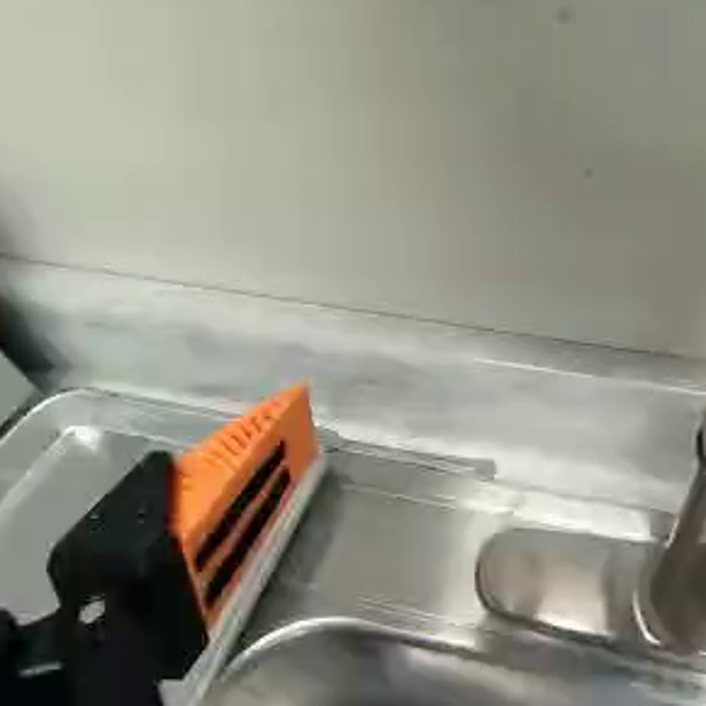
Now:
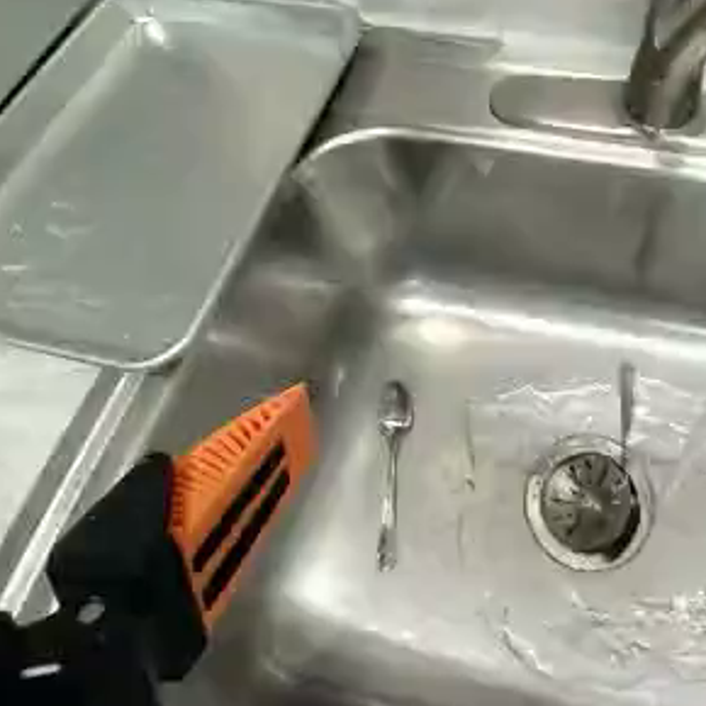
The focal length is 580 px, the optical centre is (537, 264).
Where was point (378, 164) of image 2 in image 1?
[327, 657]
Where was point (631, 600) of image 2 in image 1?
out of view
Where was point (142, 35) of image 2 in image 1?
[69, 445]
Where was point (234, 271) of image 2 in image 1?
out of view
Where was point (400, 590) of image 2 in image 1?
out of view
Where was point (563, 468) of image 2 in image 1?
out of view
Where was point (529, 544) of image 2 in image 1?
out of view
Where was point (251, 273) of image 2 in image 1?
out of view
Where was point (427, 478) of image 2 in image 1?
out of view
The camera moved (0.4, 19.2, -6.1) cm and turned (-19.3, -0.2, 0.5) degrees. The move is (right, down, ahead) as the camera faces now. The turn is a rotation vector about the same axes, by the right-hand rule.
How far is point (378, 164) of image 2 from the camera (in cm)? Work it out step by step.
In image 1: (327, 657)
Lens distortion: small
Corrected for the turn = (327, 657) rotated by (19.3, 0.2, -0.5) degrees = (361, 419)
Parallax in y = 419 − 164 = 255 px
Pixels from centre = 419 − 264 = 155 px
Depth = (focal length × move down − pixels from centre × move ahead) ÷ parallax = (580 × 19.2 − 155 × (-6.1)) ÷ 255 = (11136 − (-945.5)) ÷ 255 = 12081.5 ÷ 255 = 47.4 cm
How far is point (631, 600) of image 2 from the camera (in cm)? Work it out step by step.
In image 1: out of view, so can't triangulate
Depth ≈ 48.0 cm
